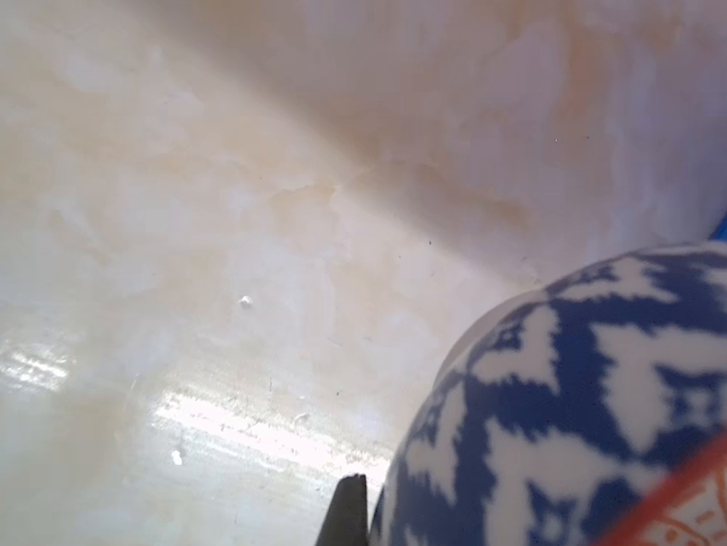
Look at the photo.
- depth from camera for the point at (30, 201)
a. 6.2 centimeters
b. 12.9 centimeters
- b
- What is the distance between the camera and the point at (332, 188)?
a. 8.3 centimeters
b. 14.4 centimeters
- b
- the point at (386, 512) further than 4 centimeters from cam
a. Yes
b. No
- a
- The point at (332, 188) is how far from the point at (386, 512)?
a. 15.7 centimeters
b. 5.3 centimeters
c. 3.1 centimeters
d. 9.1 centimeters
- d
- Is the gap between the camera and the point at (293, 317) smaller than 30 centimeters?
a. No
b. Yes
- b
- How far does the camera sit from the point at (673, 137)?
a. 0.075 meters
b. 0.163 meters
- b
